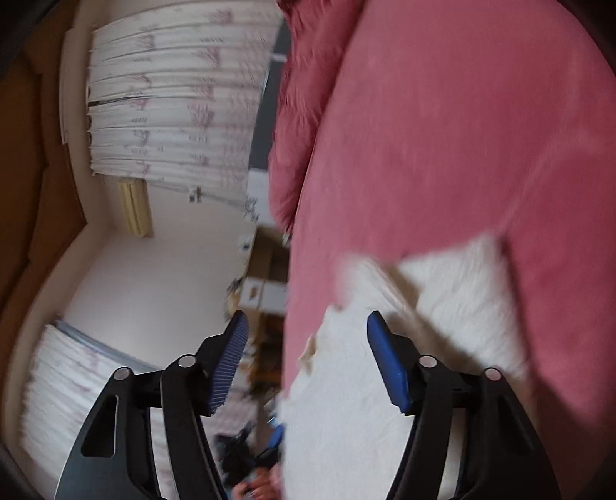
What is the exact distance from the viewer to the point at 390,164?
0.750 ft

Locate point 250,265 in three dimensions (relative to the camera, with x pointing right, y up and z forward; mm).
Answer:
(-528, -72, 2110)

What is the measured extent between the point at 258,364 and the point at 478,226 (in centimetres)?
159.9

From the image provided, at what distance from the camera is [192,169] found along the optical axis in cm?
184.1

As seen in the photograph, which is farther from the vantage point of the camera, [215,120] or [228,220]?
[228,220]

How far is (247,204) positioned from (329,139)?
1.571 m

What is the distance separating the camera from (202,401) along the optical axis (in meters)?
0.057

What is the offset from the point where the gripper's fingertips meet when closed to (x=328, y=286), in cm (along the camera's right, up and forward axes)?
(3.1, -1.0, 24.7)

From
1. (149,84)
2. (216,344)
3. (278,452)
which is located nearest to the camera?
(216,344)

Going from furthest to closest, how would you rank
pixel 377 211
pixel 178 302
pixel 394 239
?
1. pixel 178 302
2. pixel 377 211
3. pixel 394 239

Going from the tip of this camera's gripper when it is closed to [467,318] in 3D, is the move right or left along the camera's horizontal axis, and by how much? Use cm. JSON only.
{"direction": "right", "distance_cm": 7.0}

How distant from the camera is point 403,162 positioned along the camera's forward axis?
0.204m

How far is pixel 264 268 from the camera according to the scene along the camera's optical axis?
2.188 metres

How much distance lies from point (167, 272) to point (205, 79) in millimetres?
1977

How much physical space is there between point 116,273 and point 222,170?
173.7 centimetres

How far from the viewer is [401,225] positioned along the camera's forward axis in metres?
0.195

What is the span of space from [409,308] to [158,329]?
7.707 ft

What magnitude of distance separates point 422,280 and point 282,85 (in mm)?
1663

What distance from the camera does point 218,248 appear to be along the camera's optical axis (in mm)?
2589

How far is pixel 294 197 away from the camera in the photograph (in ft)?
3.701

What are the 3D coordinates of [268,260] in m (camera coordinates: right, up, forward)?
(-0.385, -0.032, 2.276)

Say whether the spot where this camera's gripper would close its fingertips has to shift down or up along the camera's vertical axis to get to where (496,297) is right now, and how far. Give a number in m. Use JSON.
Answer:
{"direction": "up", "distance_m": 0.020}

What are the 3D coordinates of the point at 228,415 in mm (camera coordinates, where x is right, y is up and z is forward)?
(-606, -1195, 1438)

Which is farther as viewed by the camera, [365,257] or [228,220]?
[228,220]

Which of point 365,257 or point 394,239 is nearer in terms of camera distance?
point 394,239

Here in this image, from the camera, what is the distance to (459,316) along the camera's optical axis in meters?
0.091

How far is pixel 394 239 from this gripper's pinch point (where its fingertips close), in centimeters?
11.8
